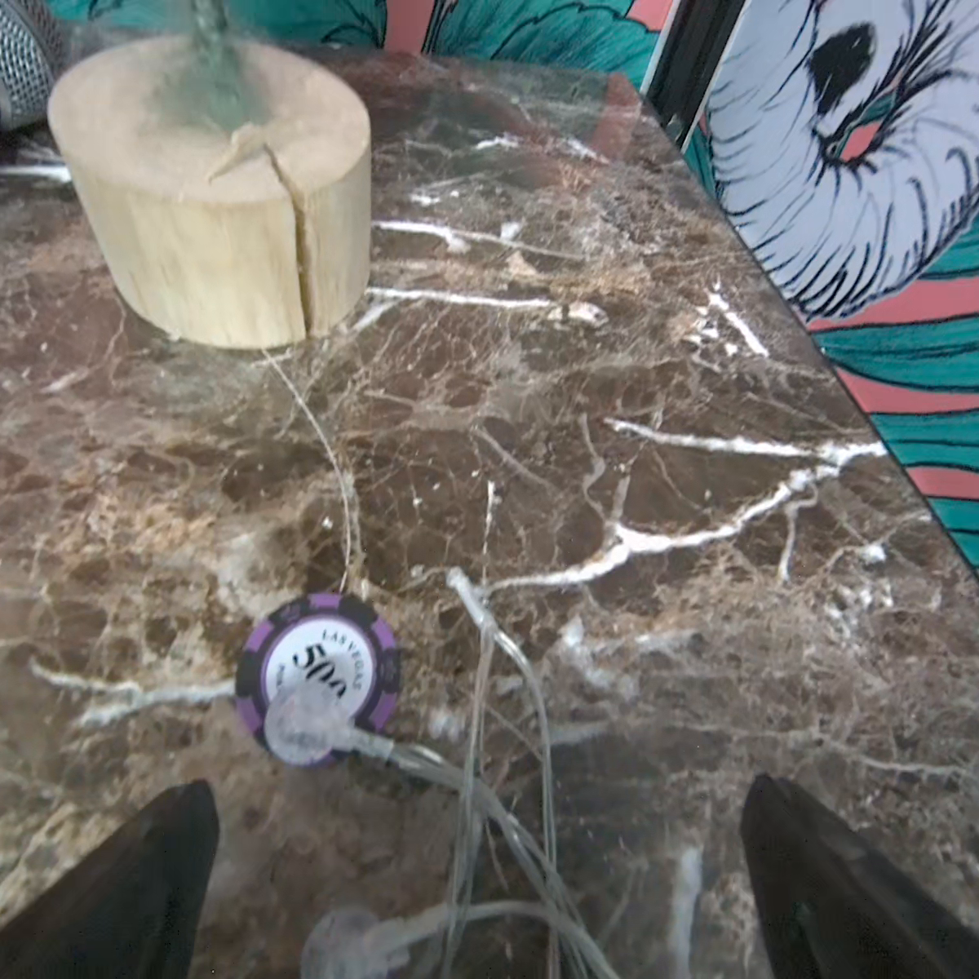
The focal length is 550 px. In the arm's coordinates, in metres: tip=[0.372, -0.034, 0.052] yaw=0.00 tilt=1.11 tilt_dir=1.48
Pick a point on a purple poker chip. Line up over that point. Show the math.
Purple poker chip: at (326, 657)
Where the gripper would land: (445, 845)
Gap right in the picture ~ -0.033 m
Gap up in the picture ~ 0.038 m
Picture right, in the arm's axes = (cos(yaw), sin(yaw)) = (cos(0.00), sin(0.00)) = (1.000, 0.000)
Picture up, in the arm's axes = (-sin(yaw), cos(yaw)) = (0.000, 1.000)
Move = gap right * picture right + gap up * picture up = -0.033 * (1.000, 0.000) + 0.038 * (0.000, 1.000) = (-0.033, 0.038) m
Target = tip + move = (0.372, -0.034) + (-0.033, 0.038) = (0.339, 0.004) m
Length of the move = sqrt((-0.033)**2 + 0.038**2) = 0.050 m
Lined up already (within 0.02 m)? 0.050 >= 0.02, so no
